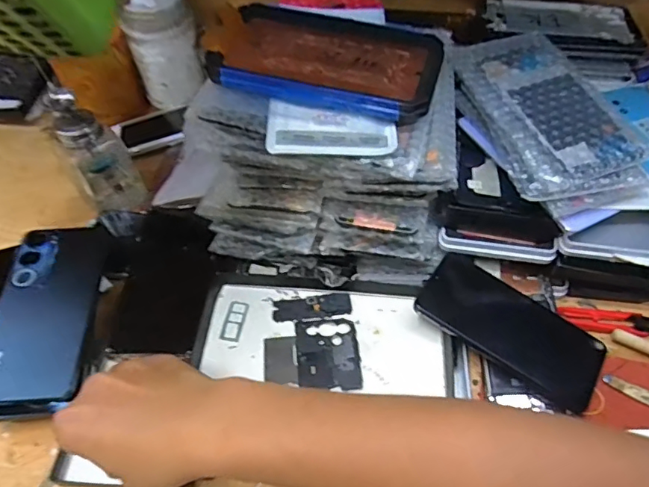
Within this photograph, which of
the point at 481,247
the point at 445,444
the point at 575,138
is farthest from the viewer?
the point at 481,247

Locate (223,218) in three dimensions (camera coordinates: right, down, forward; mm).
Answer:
(-84, -19, 452)

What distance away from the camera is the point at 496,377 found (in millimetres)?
395

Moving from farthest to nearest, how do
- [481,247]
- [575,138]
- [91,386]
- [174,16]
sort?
1. [174,16]
2. [481,247]
3. [575,138]
4. [91,386]

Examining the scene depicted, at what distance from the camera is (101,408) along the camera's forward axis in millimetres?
305

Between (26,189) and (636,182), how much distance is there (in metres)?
0.584

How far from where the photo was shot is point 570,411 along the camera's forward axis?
1.227 feet

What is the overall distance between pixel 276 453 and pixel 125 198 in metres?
0.365

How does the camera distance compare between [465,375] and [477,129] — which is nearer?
[465,375]

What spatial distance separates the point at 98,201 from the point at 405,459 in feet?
1.350

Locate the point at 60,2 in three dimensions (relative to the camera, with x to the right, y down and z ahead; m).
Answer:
(-0.112, -0.102, 0.246)

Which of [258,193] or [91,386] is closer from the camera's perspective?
[91,386]

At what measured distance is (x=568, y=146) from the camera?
1.271ft

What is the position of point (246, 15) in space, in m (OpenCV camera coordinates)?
(-0.062, -0.185, 0.457)

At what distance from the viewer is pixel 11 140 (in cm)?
61.9

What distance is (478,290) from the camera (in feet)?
1.665

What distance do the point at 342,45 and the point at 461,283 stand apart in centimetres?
24.9

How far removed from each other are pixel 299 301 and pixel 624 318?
286 millimetres

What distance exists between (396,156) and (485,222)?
4.49 inches

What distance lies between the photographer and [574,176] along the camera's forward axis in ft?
1.228

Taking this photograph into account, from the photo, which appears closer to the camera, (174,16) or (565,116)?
(565,116)

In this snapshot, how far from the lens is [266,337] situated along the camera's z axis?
412 millimetres

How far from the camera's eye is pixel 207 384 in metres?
0.309
